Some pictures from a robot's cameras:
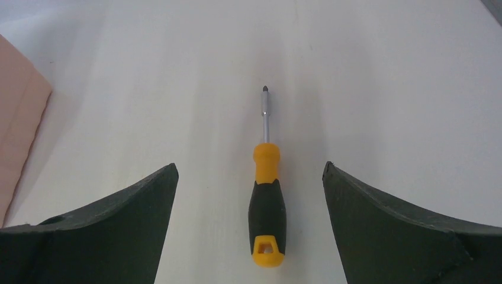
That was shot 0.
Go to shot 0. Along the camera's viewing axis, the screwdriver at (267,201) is 200 mm out.
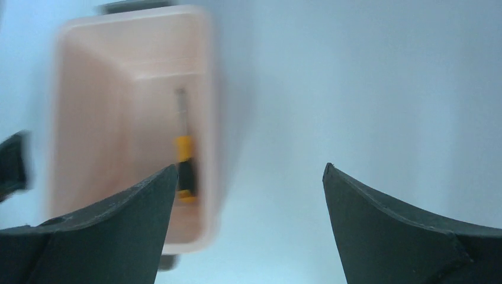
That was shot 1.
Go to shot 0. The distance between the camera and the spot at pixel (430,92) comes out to 247 mm.
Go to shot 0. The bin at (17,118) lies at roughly 310 mm from the camera.
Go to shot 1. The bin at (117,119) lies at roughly 428 mm from the camera.
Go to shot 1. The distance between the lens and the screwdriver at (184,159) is 407 mm.
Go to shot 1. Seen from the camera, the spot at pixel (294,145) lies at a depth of 405 mm.
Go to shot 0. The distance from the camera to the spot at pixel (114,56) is 381 mm.
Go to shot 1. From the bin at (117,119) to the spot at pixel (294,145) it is 297 mm.
